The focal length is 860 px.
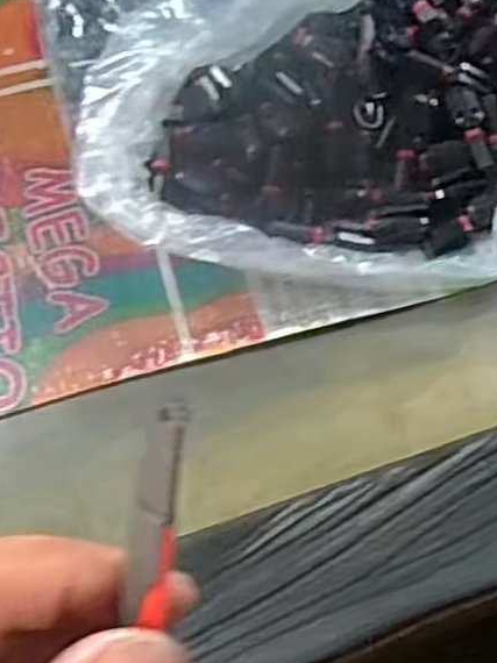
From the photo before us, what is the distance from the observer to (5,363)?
334mm

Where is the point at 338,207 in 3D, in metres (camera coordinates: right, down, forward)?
(0.036, -0.050, 0.346)

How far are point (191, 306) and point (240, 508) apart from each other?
0.288 feet

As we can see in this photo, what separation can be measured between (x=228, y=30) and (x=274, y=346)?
11.8 centimetres

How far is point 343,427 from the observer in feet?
1.006

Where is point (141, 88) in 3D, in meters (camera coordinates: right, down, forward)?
(-0.039, -0.088, 0.315)

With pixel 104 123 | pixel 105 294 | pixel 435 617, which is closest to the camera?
pixel 435 617

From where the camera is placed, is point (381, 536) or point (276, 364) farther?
point (276, 364)

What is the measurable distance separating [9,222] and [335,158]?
14.1cm

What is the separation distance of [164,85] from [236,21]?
0.036m

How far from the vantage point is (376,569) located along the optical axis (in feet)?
0.875

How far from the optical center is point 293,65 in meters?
0.372

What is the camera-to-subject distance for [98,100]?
313 mm

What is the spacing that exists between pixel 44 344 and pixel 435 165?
17.1 centimetres

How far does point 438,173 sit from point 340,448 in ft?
0.404

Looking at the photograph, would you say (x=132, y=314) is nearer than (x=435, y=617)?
No

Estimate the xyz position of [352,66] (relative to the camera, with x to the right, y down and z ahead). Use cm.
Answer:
(4.4, -11.1, 35.9)

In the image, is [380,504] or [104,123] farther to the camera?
[104,123]

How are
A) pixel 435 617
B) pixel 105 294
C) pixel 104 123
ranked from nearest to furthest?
1. pixel 435 617
2. pixel 104 123
3. pixel 105 294

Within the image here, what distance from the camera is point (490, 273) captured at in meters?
0.322

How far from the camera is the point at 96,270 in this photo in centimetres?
35.6

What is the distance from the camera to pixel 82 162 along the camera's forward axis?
1.051ft

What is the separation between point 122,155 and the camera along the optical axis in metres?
0.322
